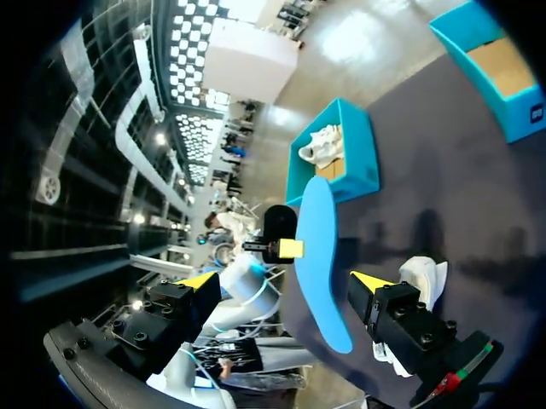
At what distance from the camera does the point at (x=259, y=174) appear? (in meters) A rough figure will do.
Approximately 5.1 metres
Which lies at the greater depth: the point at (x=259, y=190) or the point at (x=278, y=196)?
The point at (x=259, y=190)
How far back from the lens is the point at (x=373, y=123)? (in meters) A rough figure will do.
Approximately 0.5 metres
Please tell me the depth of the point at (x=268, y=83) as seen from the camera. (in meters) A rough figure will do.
Approximately 4.5 metres
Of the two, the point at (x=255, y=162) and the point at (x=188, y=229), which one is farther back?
The point at (x=188, y=229)
